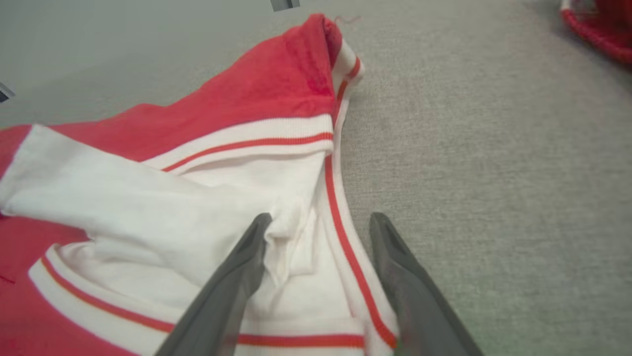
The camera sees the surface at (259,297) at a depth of 88 mm.
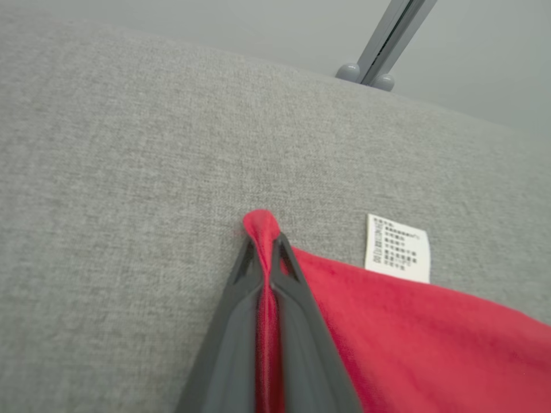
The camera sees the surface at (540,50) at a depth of 491 mm.
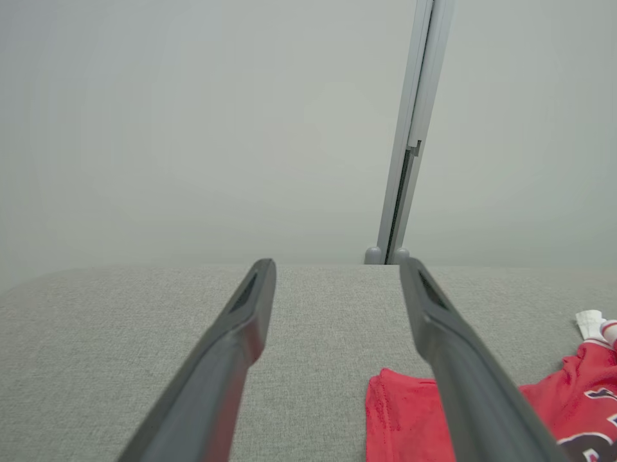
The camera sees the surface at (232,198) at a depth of 717 mm.
